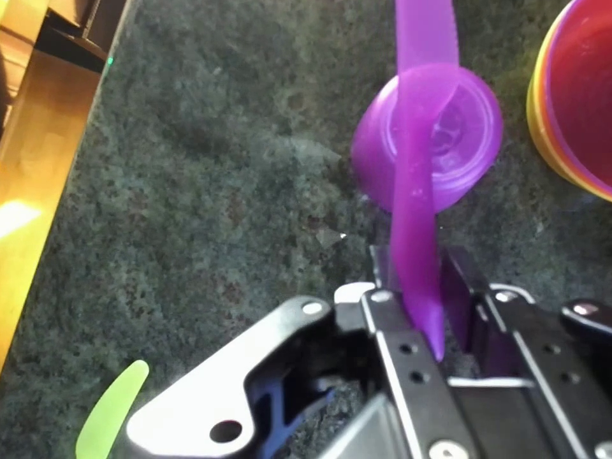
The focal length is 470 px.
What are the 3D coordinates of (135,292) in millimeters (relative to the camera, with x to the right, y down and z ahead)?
(-107, 40, 301)

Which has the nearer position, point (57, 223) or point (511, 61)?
point (511, 61)

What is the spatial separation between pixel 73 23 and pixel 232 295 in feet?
1.597

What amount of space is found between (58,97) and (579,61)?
1351 mm

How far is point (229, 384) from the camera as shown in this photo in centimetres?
9.4

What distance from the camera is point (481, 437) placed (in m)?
0.081

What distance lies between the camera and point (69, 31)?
0.604 m

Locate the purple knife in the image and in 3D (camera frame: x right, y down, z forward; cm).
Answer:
[415,171], at (3.9, -2.0, 16.3)

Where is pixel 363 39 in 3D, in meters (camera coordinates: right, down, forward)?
(0.035, -0.115, 0.281)

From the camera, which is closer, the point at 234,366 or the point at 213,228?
the point at 234,366

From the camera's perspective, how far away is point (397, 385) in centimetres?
8.6

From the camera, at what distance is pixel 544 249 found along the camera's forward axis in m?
0.271

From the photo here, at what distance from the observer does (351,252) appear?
0.285 meters

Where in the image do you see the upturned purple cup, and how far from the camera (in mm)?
(461, 145), 192 mm

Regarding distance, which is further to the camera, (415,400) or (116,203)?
(116,203)

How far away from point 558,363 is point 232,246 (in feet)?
0.736

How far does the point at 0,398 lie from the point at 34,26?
42.0cm

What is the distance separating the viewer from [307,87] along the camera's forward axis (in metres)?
0.285

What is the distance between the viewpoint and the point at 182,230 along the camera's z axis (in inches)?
11.69
